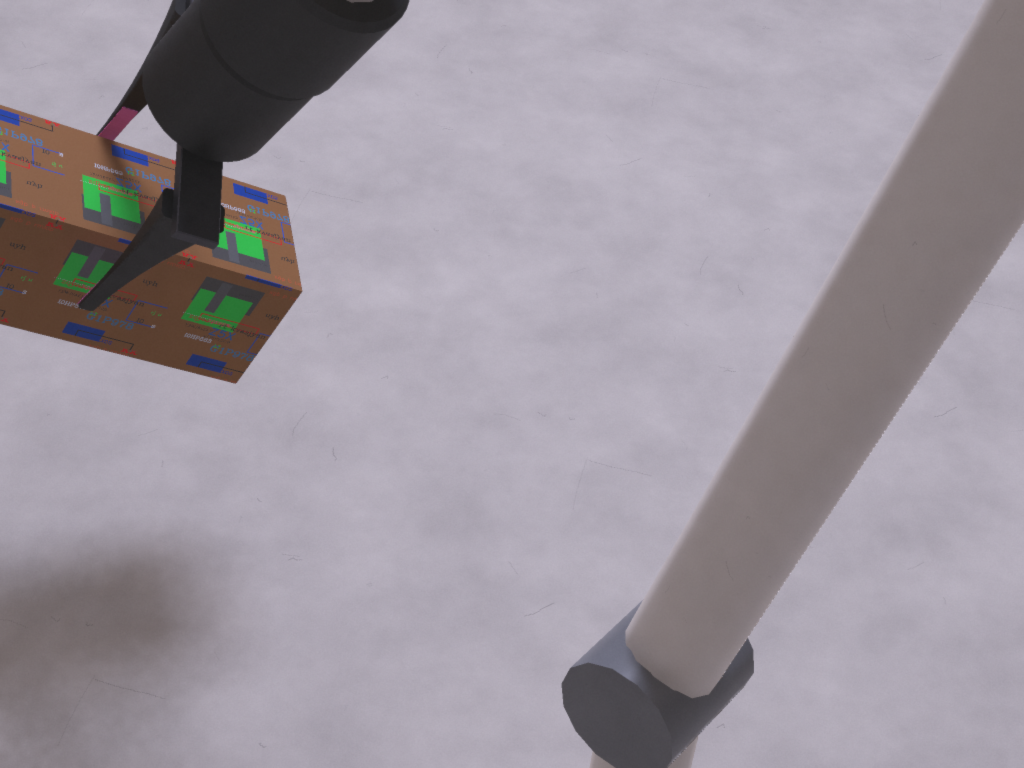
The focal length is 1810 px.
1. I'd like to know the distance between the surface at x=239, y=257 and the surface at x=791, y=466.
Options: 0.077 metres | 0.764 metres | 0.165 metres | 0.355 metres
0.355 metres
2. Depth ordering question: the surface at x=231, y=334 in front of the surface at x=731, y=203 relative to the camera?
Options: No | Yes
Yes
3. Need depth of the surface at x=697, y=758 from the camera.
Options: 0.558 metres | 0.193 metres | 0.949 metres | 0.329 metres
0.949 metres
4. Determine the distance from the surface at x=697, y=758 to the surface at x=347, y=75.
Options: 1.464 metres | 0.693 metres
0.693 metres
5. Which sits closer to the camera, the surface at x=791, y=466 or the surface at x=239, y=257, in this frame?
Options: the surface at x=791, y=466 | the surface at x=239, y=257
the surface at x=791, y=466
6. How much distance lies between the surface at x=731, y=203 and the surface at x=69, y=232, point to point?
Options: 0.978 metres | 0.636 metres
0.636 metres
